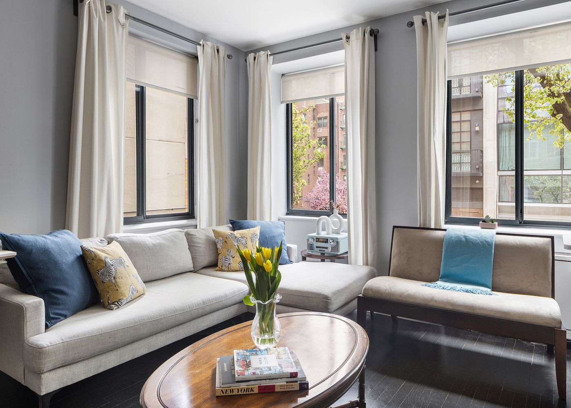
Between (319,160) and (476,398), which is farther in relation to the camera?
(319,160)

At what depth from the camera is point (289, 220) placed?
4484 millimetres

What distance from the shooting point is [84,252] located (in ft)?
7.71

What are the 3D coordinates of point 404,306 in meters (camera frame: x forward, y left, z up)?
(2.71, -0.83, -0.71)

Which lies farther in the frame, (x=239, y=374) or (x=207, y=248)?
(x=207, y=248)

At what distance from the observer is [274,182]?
454 centimetres

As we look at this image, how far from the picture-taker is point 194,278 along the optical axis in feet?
10.1

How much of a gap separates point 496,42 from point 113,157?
3307mm

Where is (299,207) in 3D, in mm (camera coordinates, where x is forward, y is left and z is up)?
(4719, -165, -42)

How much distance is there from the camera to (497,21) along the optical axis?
10.2 ft

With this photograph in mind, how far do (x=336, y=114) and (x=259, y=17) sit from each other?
1.35 meters

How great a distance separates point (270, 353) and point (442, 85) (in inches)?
106

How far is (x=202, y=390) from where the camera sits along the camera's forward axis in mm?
1406

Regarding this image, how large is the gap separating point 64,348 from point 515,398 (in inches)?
92.2

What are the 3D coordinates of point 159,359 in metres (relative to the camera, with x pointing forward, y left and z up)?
(2.65, 0.86, -1.05)

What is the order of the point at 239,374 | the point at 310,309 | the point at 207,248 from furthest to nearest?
the point at 207,248
the point at 310,309
the point at 239,374

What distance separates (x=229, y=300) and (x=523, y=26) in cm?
321

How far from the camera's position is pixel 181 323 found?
2506 mm

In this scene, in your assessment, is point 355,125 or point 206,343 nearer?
point 206,343

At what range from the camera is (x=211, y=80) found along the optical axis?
4.02 metres

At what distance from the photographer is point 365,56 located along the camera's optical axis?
3568mm

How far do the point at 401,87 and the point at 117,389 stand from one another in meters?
3.19

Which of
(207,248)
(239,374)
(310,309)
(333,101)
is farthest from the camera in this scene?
(333,101)
